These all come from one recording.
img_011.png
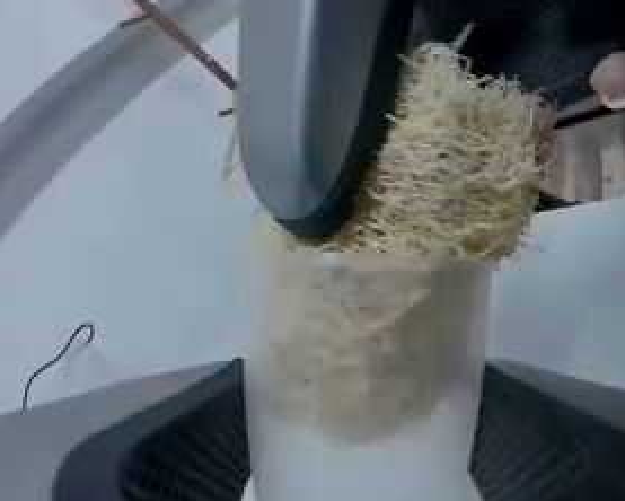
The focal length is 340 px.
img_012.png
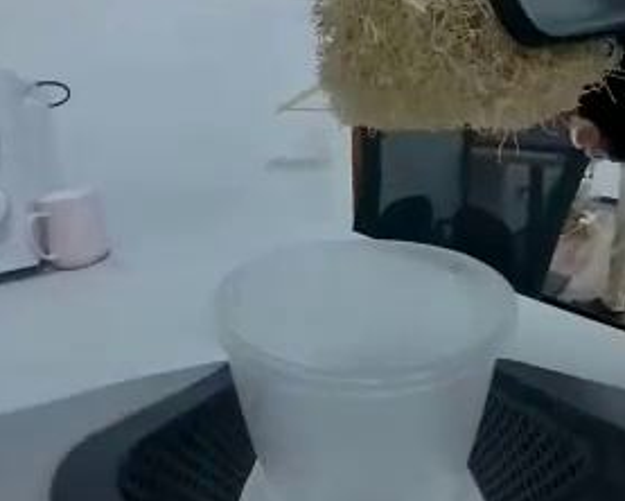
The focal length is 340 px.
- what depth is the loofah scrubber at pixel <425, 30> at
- The camera sees the loofah scrubber at pixel <425, 30> at a depth of 6.6 centimetres.
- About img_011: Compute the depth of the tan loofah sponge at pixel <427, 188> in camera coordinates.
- The estimated depth of the tan loofah sponge at pixel <427, 188> from the camera is 6.7 centimetres.
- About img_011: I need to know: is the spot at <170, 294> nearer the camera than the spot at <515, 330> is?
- No.
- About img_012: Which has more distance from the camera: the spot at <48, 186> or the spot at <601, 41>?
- Checking the spot at <601, 41> against the spot at <48, 186>, the farther from the camera turns out to be the spot at <48, 186>.
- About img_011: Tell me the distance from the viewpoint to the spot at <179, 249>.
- The depth of the spot at <179, 249> is 99.3 centimetres.
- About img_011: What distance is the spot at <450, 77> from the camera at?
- The spot at <450, 77> sits 6.1 centimetres from the camera.
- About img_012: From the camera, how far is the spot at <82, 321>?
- The range from the camera to the spot at <82, 321> is 29.9 centimetres.
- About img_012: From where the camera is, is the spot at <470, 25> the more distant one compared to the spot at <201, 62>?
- No.
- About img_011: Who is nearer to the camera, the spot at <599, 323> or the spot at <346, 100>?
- Comparing how far the spot at <599, 323> and the spot at <346, 100> are from the camera, the nearer is the spot at <346, 100>.
